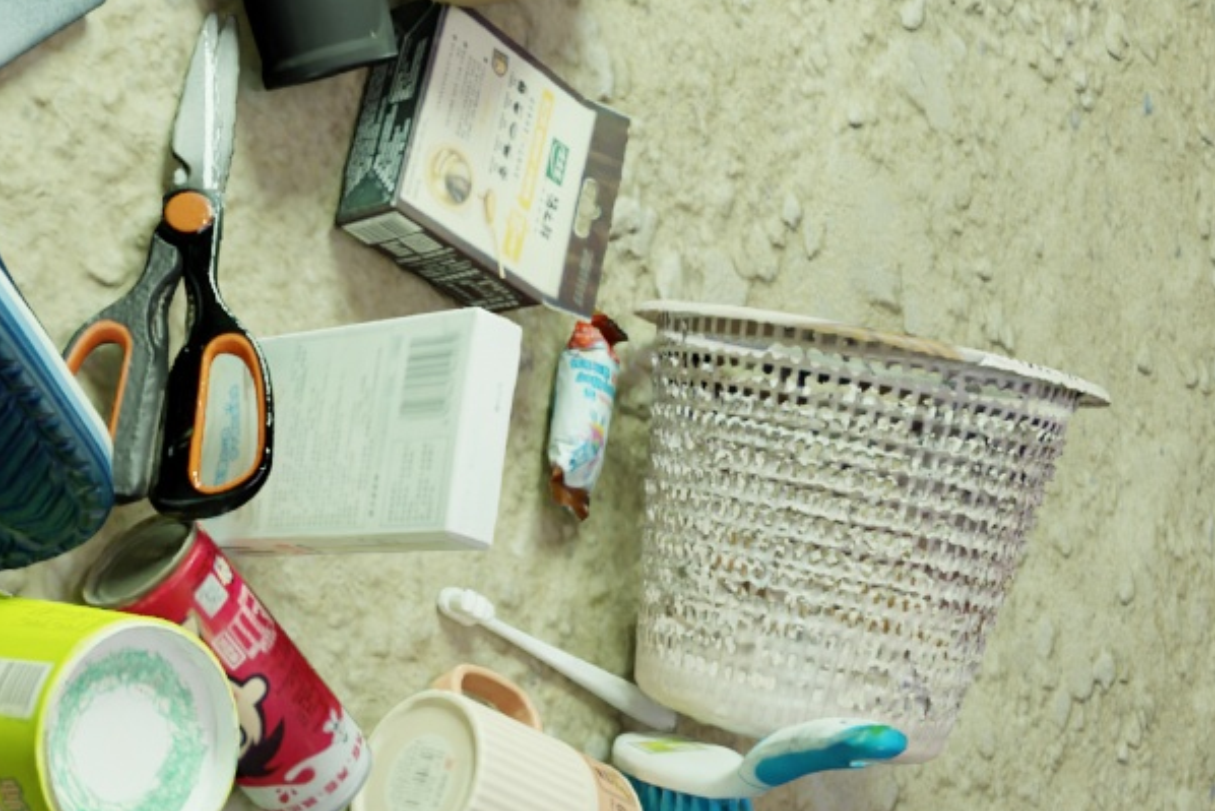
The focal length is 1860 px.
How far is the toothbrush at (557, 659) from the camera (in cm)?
90.1
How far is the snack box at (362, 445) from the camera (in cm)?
71.3
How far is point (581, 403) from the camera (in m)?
0.900
